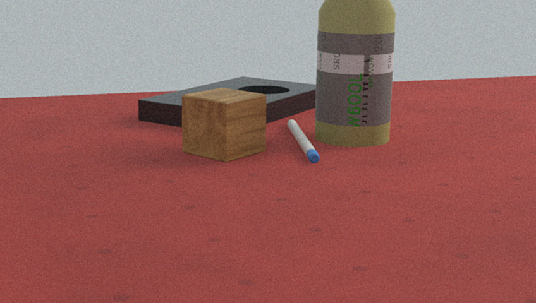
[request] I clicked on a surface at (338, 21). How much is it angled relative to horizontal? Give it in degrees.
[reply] 90 degrees
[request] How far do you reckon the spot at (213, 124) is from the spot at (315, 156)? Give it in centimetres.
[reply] 6.9cm
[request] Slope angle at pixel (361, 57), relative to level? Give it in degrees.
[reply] 90 degrees
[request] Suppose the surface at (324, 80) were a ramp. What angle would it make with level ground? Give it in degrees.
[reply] 90 degrees
